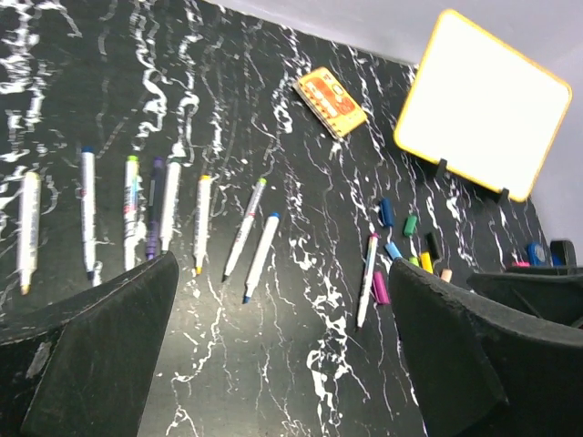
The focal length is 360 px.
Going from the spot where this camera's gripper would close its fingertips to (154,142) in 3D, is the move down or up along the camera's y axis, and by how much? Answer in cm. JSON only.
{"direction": "up", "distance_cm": 10.8}

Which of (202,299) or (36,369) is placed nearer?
(36,369)

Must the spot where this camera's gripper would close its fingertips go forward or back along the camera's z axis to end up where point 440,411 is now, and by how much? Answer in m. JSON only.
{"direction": "back", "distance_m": 0.050}

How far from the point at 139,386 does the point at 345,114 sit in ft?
1.617

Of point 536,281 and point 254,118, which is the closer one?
point 536,281

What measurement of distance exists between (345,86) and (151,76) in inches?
11.82

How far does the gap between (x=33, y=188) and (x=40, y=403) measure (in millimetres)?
327

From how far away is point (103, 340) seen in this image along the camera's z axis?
9.0 centimetres

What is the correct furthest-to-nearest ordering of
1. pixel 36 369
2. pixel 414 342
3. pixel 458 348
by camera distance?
1. pixel 414 342
2. pixel 458 348
3. pixel 36 369

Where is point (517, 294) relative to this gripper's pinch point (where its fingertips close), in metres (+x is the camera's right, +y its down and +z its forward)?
(0.190, 0.041, 0.137)

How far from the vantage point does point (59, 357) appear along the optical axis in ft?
0.239

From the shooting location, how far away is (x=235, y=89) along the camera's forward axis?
0.477 metres

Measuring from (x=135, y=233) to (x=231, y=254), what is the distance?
3.98 inches

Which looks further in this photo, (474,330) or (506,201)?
(506,201)

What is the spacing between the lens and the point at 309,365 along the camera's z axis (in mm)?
392

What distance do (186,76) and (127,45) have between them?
0.077 m

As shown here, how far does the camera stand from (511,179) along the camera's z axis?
0.609 m

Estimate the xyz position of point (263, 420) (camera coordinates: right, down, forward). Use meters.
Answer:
(-0.021, 0.198, 0.353)

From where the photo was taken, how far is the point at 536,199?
712 mm

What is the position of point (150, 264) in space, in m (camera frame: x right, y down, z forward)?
(-0.048, 0.016, 0.127)

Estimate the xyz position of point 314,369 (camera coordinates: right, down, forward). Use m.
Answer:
(0.033, 0.164, 0.393)

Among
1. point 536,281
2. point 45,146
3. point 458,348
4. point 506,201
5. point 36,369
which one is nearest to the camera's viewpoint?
point 36,369

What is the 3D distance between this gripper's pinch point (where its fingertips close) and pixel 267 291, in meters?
0.259

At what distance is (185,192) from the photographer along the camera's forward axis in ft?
1.309

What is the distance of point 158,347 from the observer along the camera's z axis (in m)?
0.129

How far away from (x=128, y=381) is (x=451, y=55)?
1.959ft

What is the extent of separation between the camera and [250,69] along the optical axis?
0.501m
